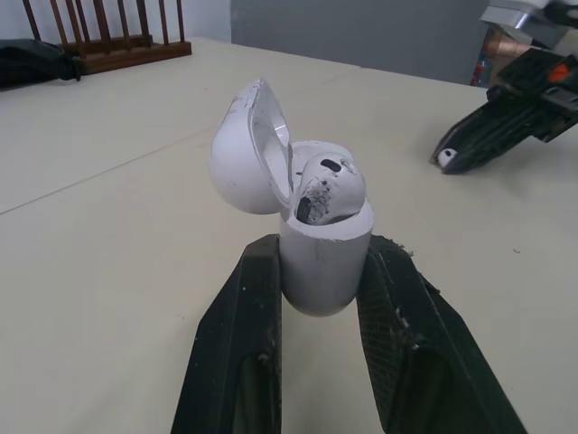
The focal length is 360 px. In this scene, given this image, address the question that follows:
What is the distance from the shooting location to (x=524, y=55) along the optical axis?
0.24m

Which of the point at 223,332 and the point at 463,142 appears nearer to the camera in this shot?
the point at 223,332

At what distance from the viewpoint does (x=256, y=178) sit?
2.74 inches

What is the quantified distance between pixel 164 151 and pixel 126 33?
1.334 ft

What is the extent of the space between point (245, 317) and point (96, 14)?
2.126 ft

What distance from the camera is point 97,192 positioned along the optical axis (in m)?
0.24

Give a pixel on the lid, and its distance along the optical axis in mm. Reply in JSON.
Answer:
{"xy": [246, 154], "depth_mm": 69}

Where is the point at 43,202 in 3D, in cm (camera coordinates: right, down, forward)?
(-16.1, -1.0, 22.9)

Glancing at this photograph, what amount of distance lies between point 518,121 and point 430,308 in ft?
0.81

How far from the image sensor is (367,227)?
0.237ft

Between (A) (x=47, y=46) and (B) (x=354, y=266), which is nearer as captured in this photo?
(B) (x=354, y=266)

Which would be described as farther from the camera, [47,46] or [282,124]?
[47,46]

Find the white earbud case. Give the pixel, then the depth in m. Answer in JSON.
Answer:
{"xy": [325, 263], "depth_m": 0.073}

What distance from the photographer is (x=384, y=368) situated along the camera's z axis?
0.07 metres

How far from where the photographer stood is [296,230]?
71 mm

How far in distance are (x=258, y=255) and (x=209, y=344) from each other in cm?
2.0

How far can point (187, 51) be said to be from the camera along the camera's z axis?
2.010 ft

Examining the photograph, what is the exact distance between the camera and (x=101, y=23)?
1.762 feet

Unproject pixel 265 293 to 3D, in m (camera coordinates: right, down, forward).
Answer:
(-0.005, 0.014, 0.066)
